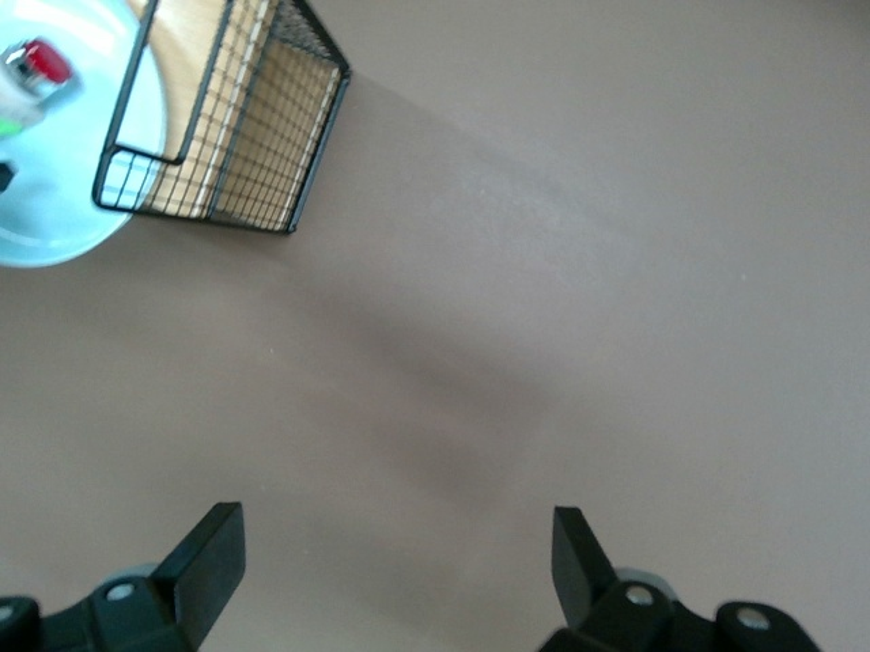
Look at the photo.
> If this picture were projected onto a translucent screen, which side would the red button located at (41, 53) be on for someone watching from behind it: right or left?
right
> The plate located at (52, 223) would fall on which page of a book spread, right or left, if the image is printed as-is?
left
